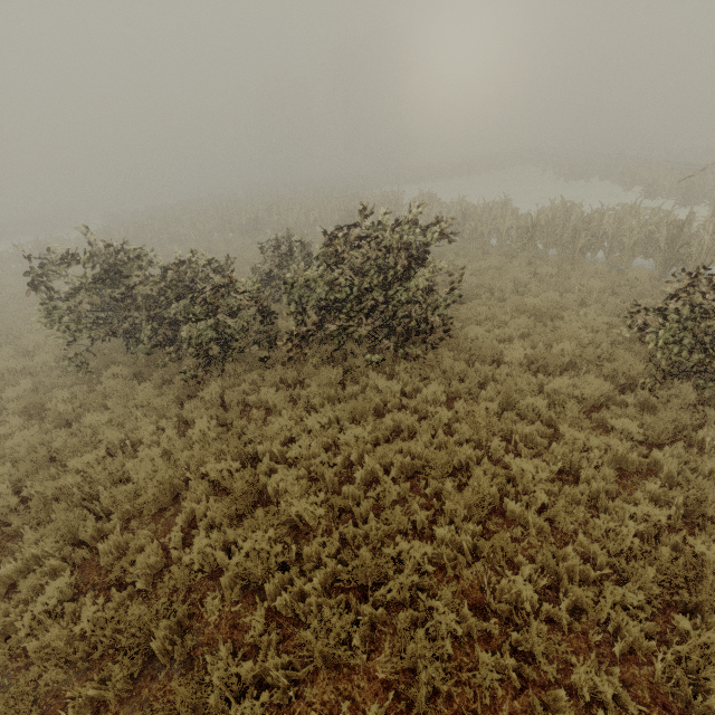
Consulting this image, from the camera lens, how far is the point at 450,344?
28.3 ft

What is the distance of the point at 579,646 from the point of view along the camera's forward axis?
3.80m

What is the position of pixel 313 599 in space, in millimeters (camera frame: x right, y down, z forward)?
(-508, 2786, 4117)

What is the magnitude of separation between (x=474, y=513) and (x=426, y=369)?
3.39 meters

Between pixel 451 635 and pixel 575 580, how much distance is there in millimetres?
1598

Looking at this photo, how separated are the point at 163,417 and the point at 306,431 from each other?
137 inches

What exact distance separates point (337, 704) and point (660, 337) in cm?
714

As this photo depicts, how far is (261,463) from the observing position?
6.60m

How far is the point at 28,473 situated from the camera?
6367mm

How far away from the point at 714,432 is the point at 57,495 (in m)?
10.4

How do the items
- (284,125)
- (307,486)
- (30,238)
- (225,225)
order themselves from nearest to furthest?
(307,486) → (225,225) → (30,238) → (284,125)

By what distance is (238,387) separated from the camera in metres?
8.62

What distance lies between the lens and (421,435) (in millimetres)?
6469

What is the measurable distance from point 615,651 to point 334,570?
3.04 metres

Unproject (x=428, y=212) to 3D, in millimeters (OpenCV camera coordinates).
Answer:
(3901, -7955, 19656)

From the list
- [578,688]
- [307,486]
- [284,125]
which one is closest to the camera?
[578,688]

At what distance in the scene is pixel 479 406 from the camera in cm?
660

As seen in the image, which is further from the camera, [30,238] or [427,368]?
[30,238]

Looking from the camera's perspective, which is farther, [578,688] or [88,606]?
[88,606]

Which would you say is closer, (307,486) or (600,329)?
(307,486)
